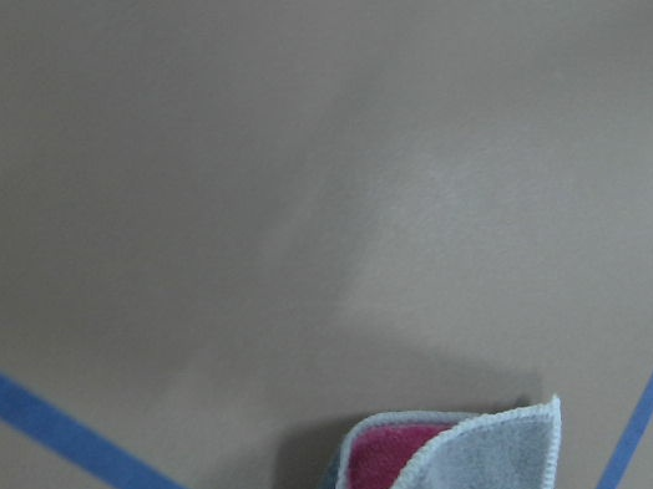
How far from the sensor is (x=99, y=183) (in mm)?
165

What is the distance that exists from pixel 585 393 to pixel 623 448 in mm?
32

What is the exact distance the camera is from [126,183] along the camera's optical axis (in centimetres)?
16.8

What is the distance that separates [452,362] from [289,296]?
0.067 meters

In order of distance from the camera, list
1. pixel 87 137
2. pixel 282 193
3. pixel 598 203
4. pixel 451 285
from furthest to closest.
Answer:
pixel 598 203, pixel 451 285, pixel 282 193, pixel 87 137

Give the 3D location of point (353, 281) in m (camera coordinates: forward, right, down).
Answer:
(0.195, 0.009, 0.013)

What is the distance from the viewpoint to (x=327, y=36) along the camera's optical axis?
19.0 centimetres

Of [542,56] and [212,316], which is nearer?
[212,316]

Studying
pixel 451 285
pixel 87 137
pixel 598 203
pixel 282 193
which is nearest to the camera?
pixel 87 137

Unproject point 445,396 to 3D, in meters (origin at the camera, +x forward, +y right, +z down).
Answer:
(0.208, 0.043, 0.054)

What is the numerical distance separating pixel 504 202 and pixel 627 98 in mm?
75

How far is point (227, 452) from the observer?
180mm

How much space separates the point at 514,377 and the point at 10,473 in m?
0.169

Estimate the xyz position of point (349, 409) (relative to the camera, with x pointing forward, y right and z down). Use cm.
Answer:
(19.4, 0.8, 5.6)

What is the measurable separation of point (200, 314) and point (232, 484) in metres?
0.055

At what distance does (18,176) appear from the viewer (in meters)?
0.158

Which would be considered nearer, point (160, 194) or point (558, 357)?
point (160, 194)

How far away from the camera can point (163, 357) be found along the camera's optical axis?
0.172 metres

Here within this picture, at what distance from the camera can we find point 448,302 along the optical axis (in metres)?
0.208

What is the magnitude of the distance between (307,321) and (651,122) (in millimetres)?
171

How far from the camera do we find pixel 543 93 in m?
0.223

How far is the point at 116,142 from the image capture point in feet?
0.548

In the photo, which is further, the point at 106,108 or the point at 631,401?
the point at 631,401
